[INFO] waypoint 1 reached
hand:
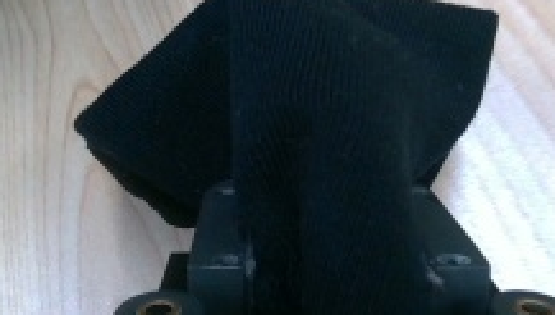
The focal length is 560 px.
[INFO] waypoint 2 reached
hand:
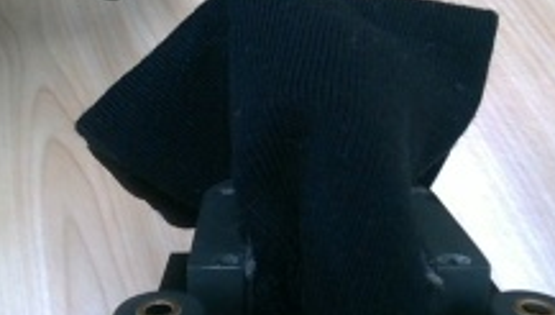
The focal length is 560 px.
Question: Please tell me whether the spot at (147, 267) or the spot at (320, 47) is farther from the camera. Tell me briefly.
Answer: The farther one is the spot at (147, 267).

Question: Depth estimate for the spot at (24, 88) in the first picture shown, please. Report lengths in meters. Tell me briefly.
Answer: 0.167 m or so.

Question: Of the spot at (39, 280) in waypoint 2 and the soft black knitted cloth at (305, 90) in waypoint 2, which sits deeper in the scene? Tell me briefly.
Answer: The spot at (39, 280) in waypoint 2.

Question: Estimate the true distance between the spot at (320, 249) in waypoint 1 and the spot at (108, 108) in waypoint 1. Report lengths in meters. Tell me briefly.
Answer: That's roughly 0.052 m.

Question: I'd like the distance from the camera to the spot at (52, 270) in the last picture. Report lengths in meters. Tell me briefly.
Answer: I'd estimate 0.200 m.

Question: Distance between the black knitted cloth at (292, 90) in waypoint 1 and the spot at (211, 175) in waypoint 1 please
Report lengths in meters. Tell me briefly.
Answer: About 0.029 m.

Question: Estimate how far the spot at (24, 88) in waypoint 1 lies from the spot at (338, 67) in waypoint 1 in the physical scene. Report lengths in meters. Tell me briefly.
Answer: roughly 0.120 m

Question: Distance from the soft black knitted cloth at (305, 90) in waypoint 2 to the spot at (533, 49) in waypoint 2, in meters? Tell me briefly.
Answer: I get 0.152 m.

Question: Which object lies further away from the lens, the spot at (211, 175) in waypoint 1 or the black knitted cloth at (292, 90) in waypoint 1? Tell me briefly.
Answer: The spot at (211, 175) in waypoint 1 lies farther out.

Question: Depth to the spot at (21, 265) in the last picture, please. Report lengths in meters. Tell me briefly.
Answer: Approximately 0.203 m.

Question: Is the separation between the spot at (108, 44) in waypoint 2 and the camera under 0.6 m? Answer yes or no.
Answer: Yes.

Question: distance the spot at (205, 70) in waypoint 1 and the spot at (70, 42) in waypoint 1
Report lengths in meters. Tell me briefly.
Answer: Approximately 0.093 m.

